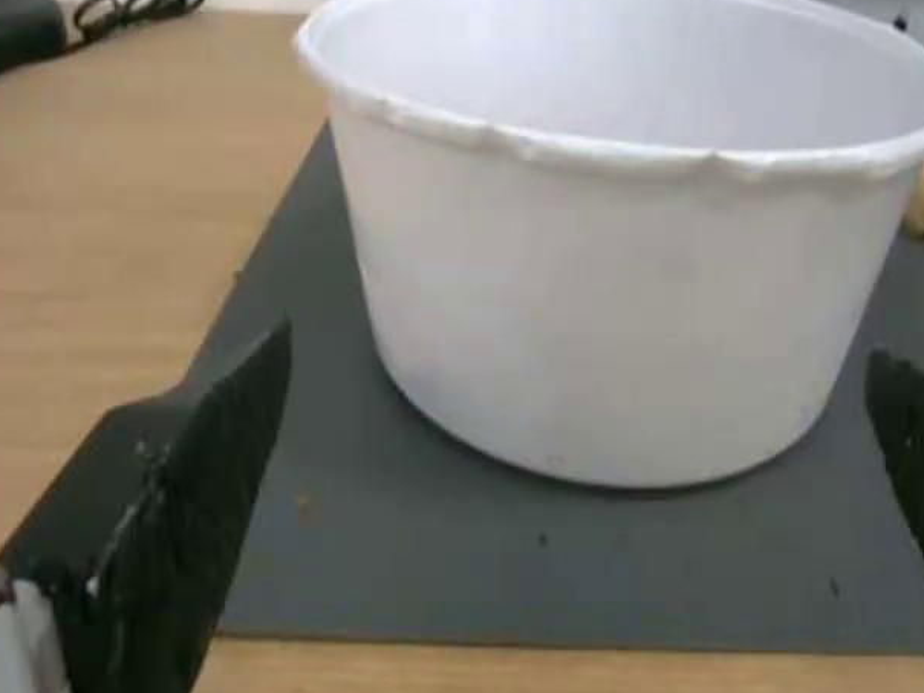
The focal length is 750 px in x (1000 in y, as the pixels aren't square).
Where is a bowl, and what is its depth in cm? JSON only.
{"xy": [626, 231], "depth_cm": 19.3}
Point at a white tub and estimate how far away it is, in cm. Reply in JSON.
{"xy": [572, 360], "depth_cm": 21.8}
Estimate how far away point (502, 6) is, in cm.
36.3
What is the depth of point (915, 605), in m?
0.220
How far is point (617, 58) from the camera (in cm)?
37.4
